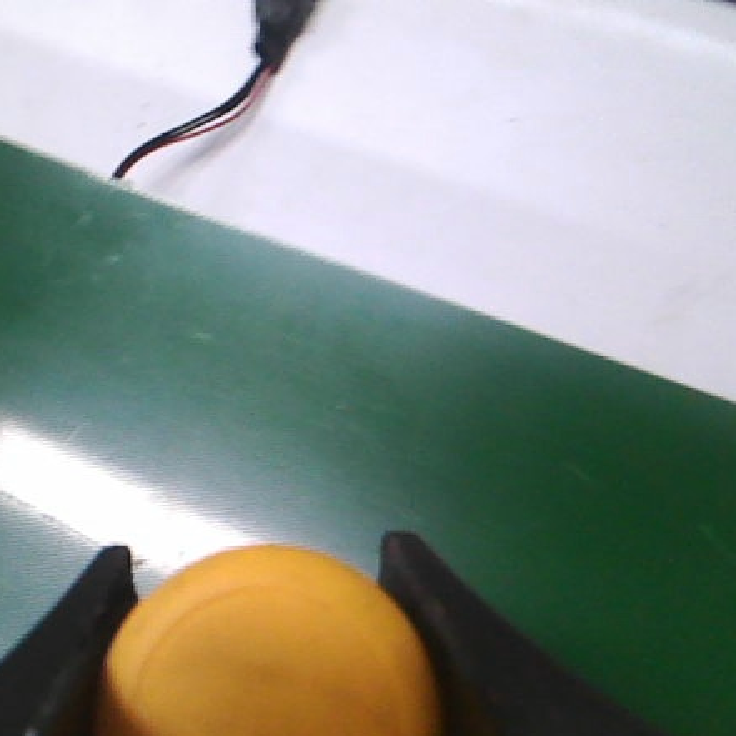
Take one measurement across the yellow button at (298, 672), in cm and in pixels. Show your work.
Actual size ≈ 3.4 cm
Edges: (105, 672), (430, 672)
Size in the image = 430 - 105 = 325 px
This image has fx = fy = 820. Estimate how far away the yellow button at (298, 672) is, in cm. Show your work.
Depth = focal length * actual size / size in the image = 820 * 3.4 / 325 = 8.6 cm
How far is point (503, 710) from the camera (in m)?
0.072
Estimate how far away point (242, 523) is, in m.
0.197
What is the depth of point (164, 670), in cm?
8.5
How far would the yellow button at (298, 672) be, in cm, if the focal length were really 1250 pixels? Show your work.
Depth = focal length * actual size / size in the image = 1250 * 3.4 / 325 = 13.1 cm
